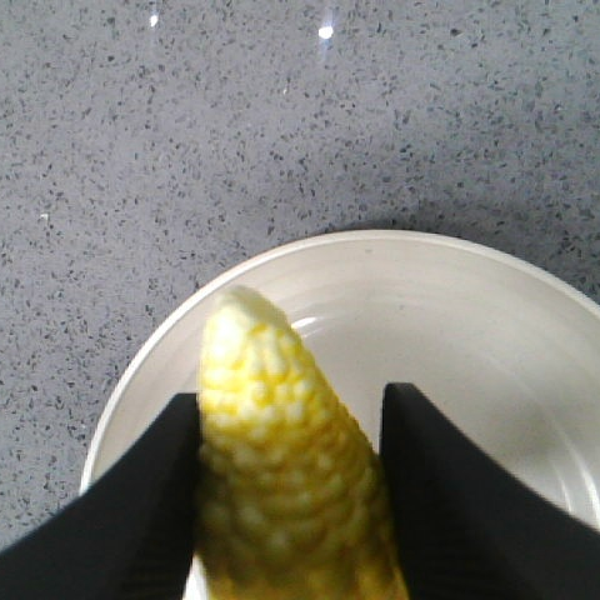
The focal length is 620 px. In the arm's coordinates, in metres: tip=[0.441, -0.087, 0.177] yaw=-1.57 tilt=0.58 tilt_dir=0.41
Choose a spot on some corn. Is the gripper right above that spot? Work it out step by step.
Corn: at (293, 500)
Spot straight below the gripper: (293, 429)
Offset right in the picture ≈ 0.004 m
Offset up in the picture ≈ -0.010 m
Picture right, in the arm's axes = (cos(yaw), sin(yaw)) = (cos(-1.57), sin(-1.57)) = (0.001, -1.000)
Picture up, in the arm's axes = (-sin(yaw), cos(yaw)) = (1.000, 0.001)
Move = offset right · picture right + offset up · picture up = 0.004 · (0.001, -1.000) + (-0.010) · (1.000, 0.001) = (-0.010, -0.004) m
Goal = tip + move = (0.441, -0.087) + (-0.010, -0.004) = (0.431, -0.091) m
Length of the move = √((-0.010)² + (-0.004)²) = 0.011 m
Lined up (within 0.02 m)? 0.011 < 0.02, so yes
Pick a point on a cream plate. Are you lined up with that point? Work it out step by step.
Cream plate: at (523, 361)
Spot straight below the gripper: (293, 429)
Offset right in the picture ≈ 0.053 m
Offset up in the picture ≈ 0.014 m
Picture right, in the arm's axes = (cos(yaw), sin(yaw)) = (cos(-1.57), sin(-1.57)) = (0.001, -1.000)
Picture up, in the arm's axes = (-sin(yaw), cos(yaw)) = (1.000, 0.001)
Move = offset right · picture right + offset up · picture up = 0.053 · (0.001, -1.000) + 0.014 · (1.000, 0.001) = (0.014, -0.053) m
Goal = tip + move = (0.441, -0.087) + (0.014, -0.053) = (0.455, -0.140) m
Length of the move = √(0.014² + (-0.053)²) = 0.055 m
Lined up (within 0.02 m)? 0.055 ≥ 0.02, so no
